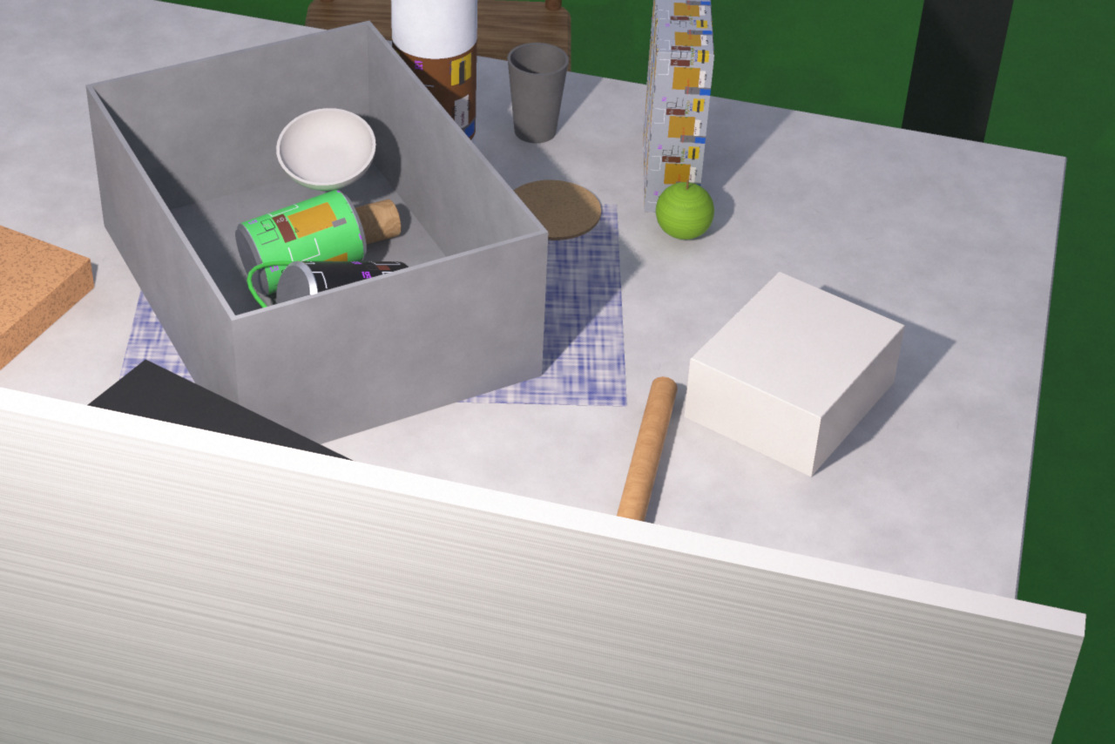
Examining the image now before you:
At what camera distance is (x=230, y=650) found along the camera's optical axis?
149.1 centimetres

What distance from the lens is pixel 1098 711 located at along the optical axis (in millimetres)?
2870

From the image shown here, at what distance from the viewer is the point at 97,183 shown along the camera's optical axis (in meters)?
2.130

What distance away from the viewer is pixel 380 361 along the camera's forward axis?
5.936 feet

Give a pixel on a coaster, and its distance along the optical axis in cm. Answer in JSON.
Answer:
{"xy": [561, 207], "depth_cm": 212.2}

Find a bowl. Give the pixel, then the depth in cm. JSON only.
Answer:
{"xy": [326, 149], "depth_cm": 202.4}

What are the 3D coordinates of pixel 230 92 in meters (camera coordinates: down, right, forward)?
(-0.282, -0.331, 2.042)

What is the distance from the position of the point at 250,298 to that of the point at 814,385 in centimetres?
56.8

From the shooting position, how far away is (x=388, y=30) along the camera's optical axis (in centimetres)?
332.1

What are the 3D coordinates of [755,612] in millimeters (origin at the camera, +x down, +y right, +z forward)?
(158, 130, 1327)

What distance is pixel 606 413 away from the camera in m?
1.884

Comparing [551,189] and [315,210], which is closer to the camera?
[315,210]

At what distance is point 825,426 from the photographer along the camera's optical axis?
1.803m

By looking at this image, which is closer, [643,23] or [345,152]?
[345,152]

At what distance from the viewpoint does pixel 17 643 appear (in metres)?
1.552

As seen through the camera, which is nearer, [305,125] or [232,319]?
[232,319]

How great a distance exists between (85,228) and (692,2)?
0.666m

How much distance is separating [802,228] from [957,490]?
0.406 m

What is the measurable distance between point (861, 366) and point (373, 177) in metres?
0.604
